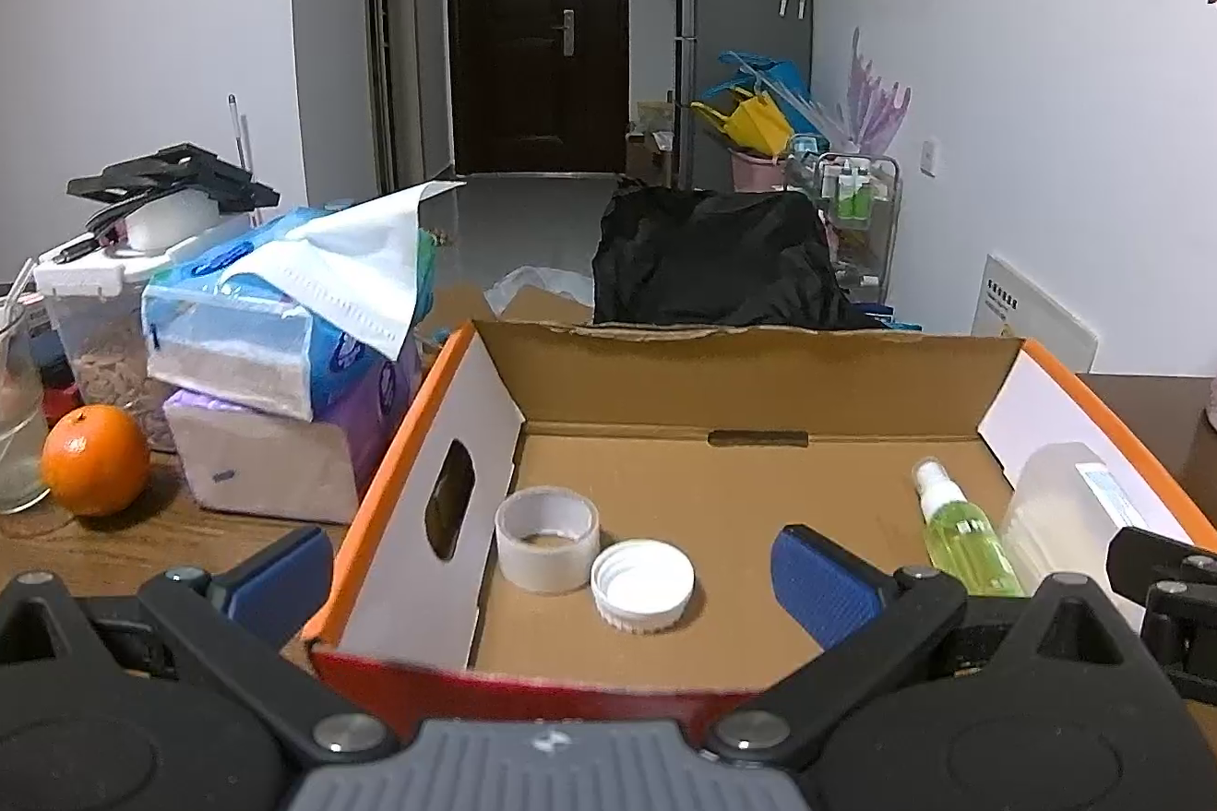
Query: Counting the tape roll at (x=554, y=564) and the small spray bottle at (x=964, y=547), how many lie further right in the image than the small spray bottle at (x=964, y=547): one or none?
Result: none
Query: To drag the small spray bottle at (x=964, y=547) away from the centre of the photo, which way should it be pulled, right or left?
Result: right
